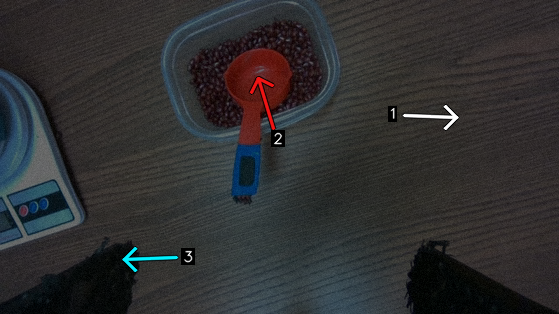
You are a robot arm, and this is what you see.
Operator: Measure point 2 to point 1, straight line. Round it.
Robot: ~23 centimetres
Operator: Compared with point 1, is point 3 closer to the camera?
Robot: yes
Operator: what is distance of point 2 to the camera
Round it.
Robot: ~29 centimetres
